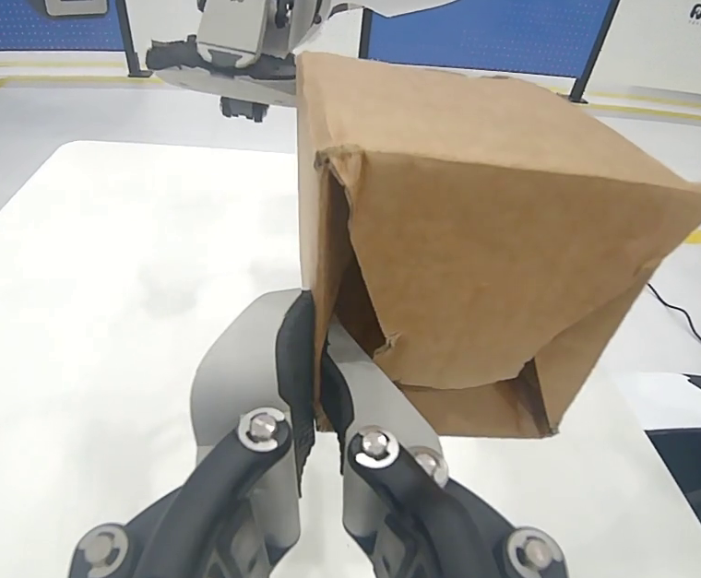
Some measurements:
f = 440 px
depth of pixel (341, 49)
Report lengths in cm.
approx. 289.4 centimeters

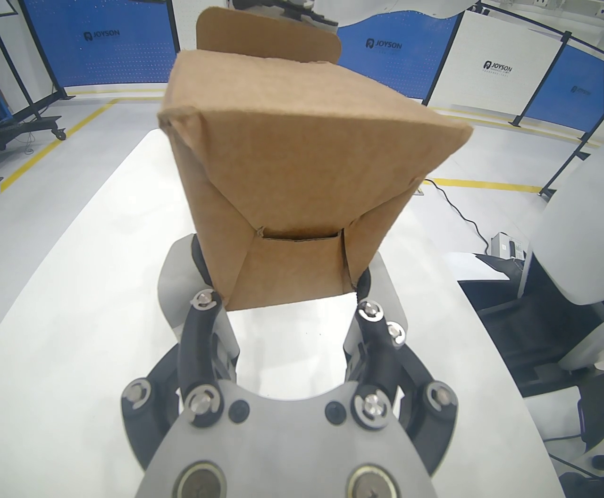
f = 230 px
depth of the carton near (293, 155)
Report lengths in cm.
approx. 5.9 centimeters

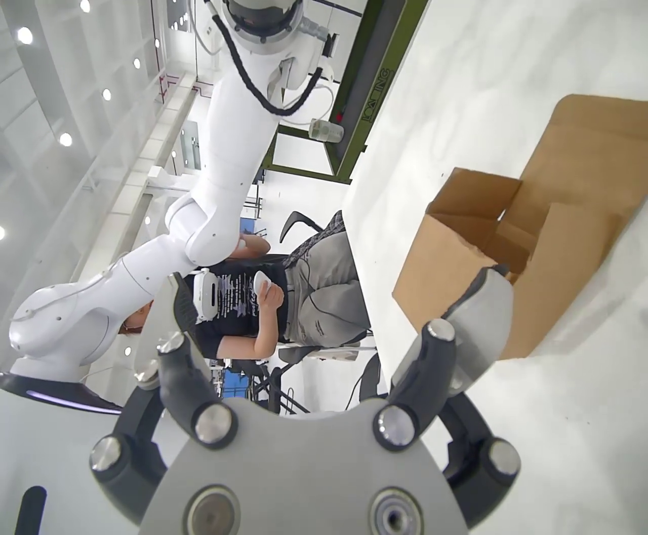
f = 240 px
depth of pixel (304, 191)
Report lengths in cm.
approx. 316.3 centimeters

